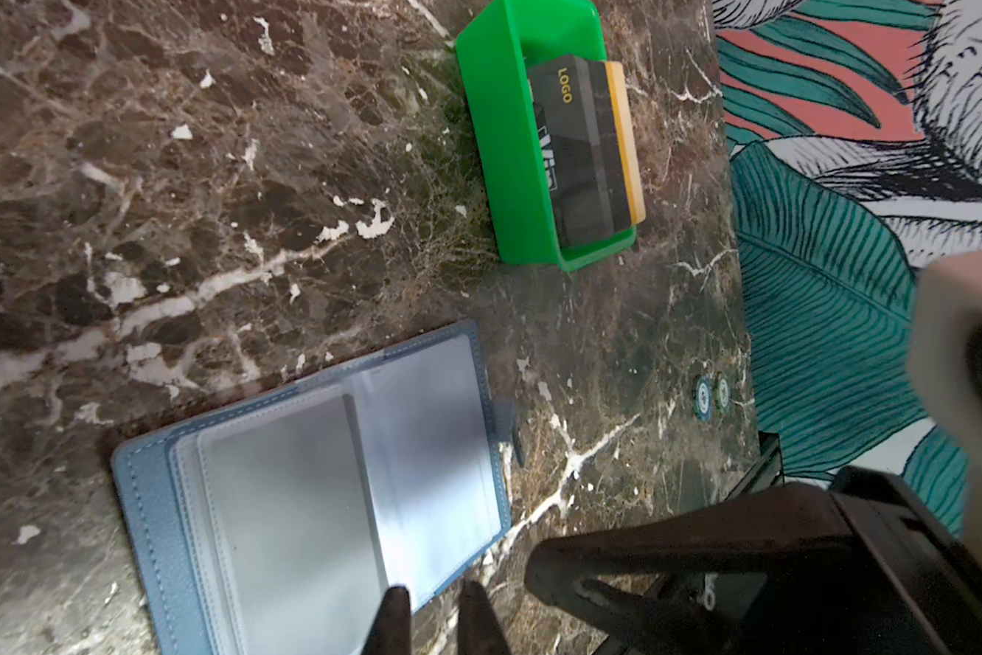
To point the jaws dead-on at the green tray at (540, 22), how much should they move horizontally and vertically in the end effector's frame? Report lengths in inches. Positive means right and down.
2.5, -4.1

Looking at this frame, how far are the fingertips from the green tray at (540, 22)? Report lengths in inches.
10.9

